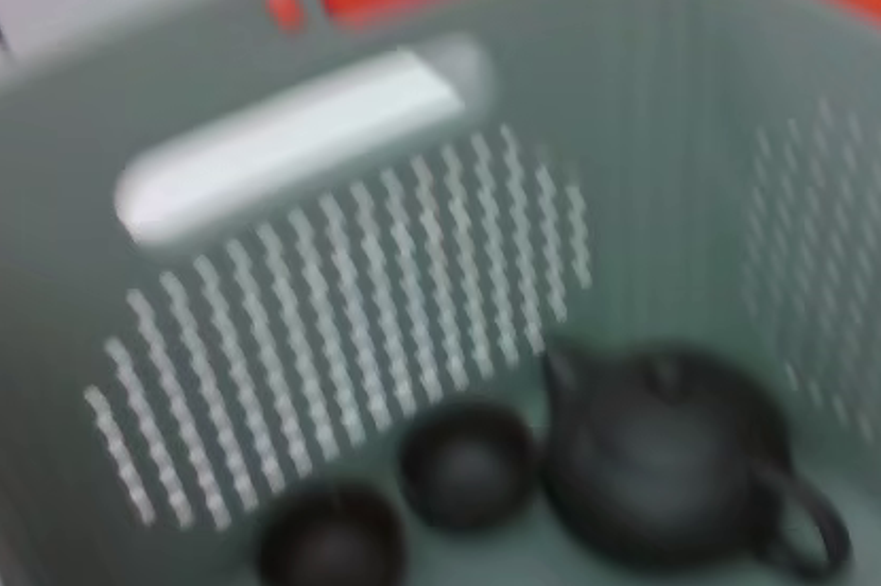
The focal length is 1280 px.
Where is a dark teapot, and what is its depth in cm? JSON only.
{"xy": [667, 474], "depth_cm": 40.7}
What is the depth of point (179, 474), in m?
0.396
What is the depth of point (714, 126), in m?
0.422
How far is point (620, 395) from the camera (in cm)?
42.8
